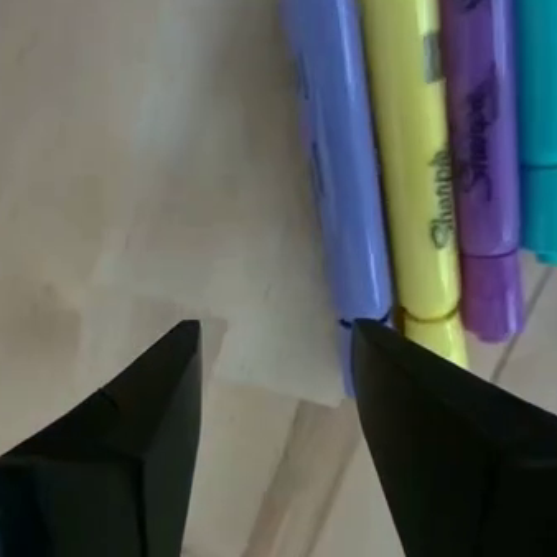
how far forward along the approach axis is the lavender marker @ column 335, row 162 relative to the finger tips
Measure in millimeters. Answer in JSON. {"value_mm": 41}
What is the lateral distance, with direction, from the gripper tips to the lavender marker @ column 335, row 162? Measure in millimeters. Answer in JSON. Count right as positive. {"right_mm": 15}
